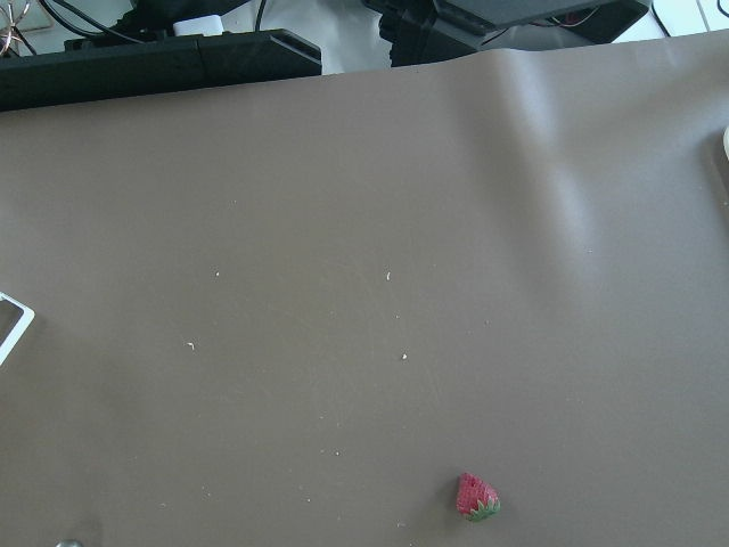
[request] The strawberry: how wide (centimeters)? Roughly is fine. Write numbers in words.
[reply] three centimetres
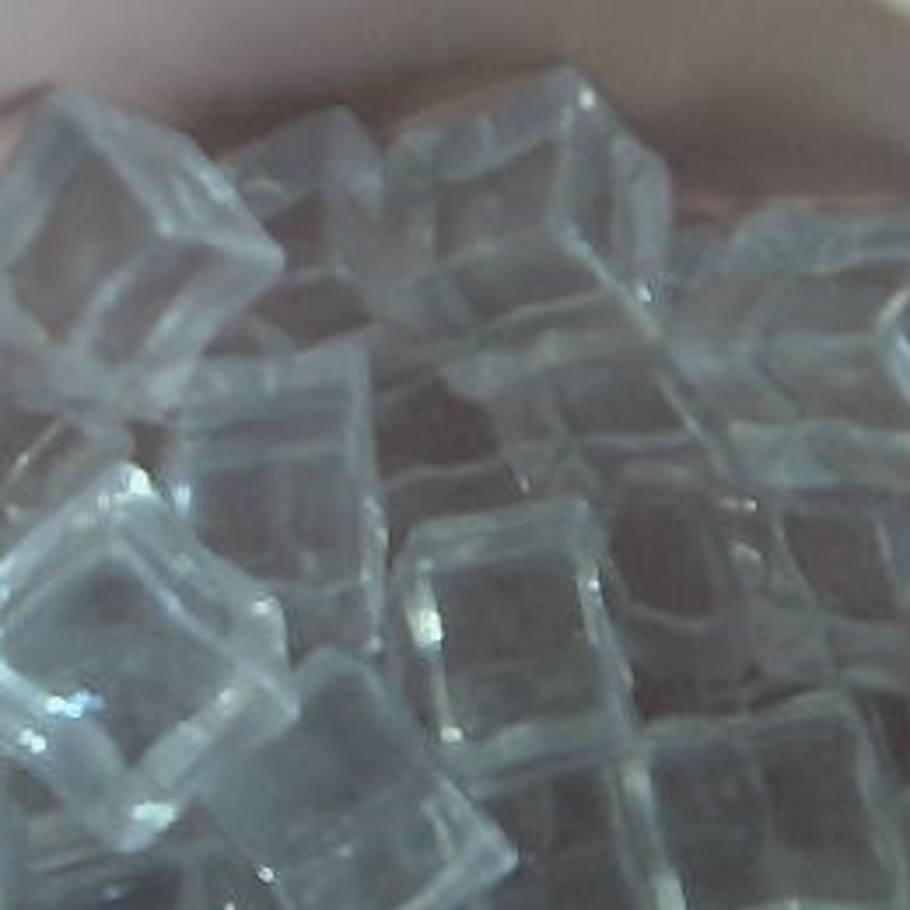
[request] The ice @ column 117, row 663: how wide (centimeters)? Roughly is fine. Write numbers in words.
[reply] three centimetres
